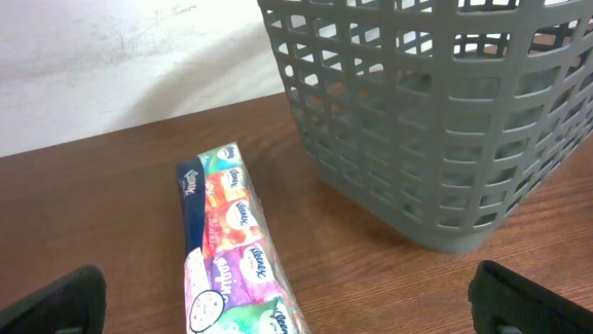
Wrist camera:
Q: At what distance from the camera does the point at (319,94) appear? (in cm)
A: 27.2 cm or so.
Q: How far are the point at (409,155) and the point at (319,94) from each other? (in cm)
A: Looks like 9.0 cm.
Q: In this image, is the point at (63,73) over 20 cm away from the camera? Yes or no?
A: yes
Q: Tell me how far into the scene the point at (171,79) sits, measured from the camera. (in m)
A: 0.558 m, roughly.
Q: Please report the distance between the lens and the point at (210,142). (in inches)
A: 19.9 in from the camera.
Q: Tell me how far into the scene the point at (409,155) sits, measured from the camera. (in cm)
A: 22.8 cm.
